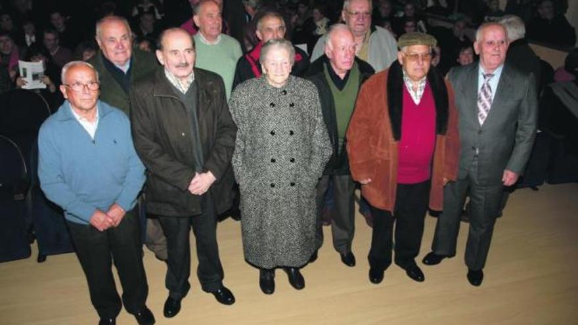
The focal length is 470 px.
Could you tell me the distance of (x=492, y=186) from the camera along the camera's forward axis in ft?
10.9

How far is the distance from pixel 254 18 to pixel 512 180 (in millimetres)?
2768

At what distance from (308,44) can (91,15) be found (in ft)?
13.7

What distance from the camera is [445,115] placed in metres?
3.07

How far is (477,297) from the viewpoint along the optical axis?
3449 millimetres

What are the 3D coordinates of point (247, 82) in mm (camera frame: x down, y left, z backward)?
(-502, 257, -2949)

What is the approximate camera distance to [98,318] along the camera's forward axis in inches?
128

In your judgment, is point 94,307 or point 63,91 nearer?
point 63,91

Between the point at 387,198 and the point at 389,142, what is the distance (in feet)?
1.38

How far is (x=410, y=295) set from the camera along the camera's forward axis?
11.4 feet

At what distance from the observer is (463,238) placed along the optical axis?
167 inches

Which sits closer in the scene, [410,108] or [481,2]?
[410,108]

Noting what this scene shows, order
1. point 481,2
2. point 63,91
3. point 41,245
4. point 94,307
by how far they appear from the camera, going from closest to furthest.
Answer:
1. point 63,91
2. point 94,307
3. point 41,245
4. point 481,2

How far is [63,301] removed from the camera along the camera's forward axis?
134 inches

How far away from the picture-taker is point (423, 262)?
12.6ft

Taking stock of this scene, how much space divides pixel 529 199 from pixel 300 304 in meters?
2.88

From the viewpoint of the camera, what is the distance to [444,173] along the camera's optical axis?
325cm

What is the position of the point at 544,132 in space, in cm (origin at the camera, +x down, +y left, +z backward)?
(-30, -261, -481)

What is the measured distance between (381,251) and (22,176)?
2.91 metres

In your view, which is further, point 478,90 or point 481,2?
point 481,2

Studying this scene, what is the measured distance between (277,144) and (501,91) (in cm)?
152

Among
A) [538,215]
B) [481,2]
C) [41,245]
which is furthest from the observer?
[481,2]

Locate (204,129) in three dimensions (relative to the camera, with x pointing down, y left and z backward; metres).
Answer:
(-0.20, 0.52, -2.89)
